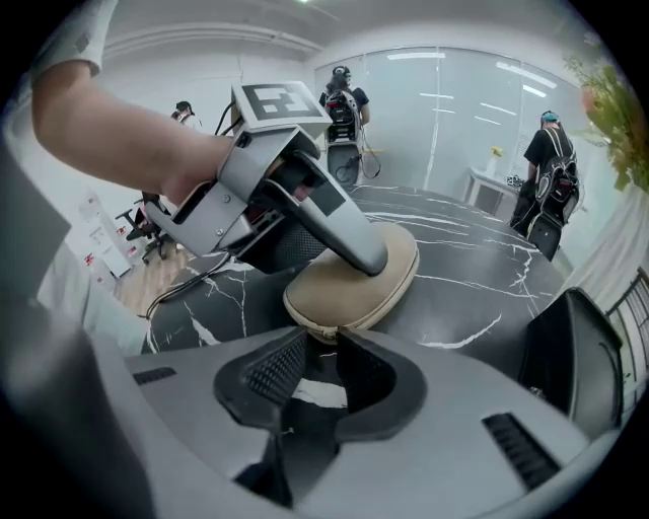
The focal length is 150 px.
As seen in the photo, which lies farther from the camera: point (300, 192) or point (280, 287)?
Point (280, 287).
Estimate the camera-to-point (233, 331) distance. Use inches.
5.1 in.
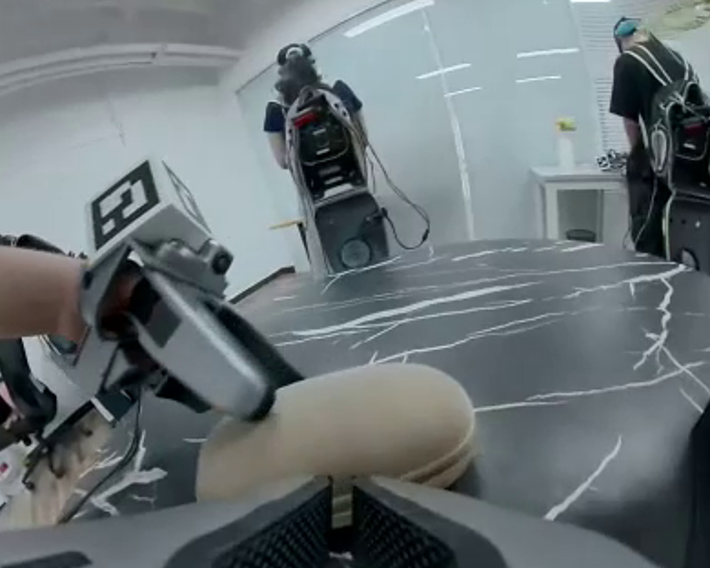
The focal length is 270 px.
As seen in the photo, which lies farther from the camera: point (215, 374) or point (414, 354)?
Point (414, 354).
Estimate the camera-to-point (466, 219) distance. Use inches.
95.8 in.
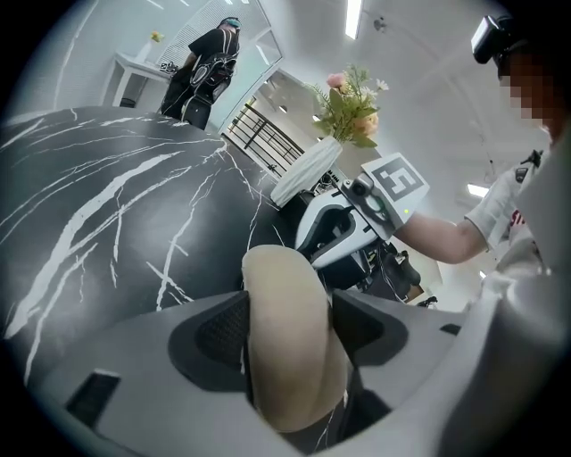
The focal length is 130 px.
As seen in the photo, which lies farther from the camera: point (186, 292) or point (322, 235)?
Point (322, 235).
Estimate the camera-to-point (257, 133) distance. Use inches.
113.6 in.
